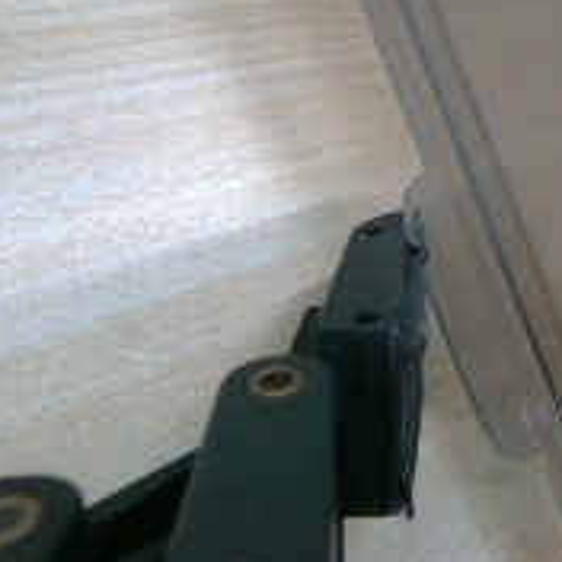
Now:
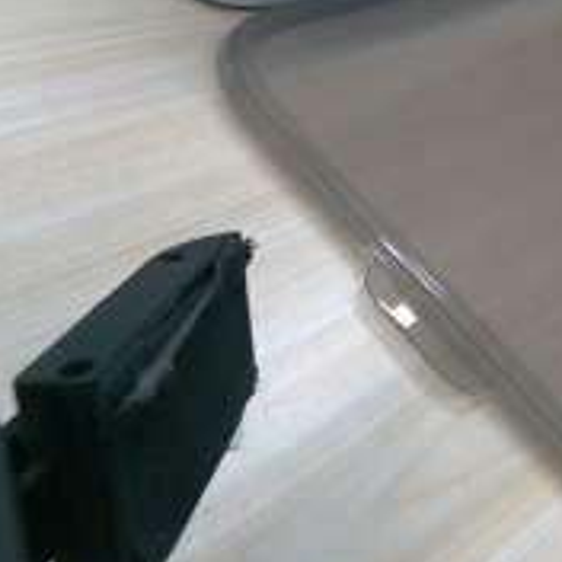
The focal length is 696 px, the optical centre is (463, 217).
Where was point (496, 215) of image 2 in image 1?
[543, 135]
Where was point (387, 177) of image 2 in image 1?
[402, 29]
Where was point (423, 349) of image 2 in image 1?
hidden
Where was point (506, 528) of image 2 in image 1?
out of view
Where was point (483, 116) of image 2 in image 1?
out of view
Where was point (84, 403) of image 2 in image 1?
on the gripper
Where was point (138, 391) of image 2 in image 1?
on the gripper
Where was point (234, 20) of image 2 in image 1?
out of view
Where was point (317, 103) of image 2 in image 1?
out of view
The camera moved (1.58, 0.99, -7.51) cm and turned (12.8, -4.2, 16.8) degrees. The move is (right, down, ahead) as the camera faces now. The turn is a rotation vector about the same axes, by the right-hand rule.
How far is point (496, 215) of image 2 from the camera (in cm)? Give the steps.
Same point in image 1: (543, 135)
Lens distortion: small
Corrected for the turn = (543, 135) rotated by (-12.8, 4.2, -16.8) degrees = (590, 262)
Parallax in x = 590 − 496 = 94 px
Pixels from centre = 590 − 463 = 127 px
Depth = (focal length × move right − pixels from centre × move ahead) ÷ parallax = (696 × 1.58 − 127 × (-7.51)) ÷ 94 = (1099.68 − (-953.77)) ÷ 94 = 2053.45 ÷ 94 = 21.8 cm
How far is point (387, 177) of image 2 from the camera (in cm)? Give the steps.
Same point in image 1: (402, 29)
Lens distortion: small
Corrected for the turn = (402, 29) rotated by (-12.8, 4.2, -16.8) degrees = (426, 205)
Parallax in x = 426 − 387 = 39 px
Pixels from centre = 426 − 463 = -37 px
Depth = (focal length × move right − pixels from centre × move ahead) ÷ parallax = (696 × 1.58 − (-37) × (-7.51)) ÷ 39 = (1099.68 − 277.87) ÷ 39 = 821.81 ÷ 39 = 21.1 cm
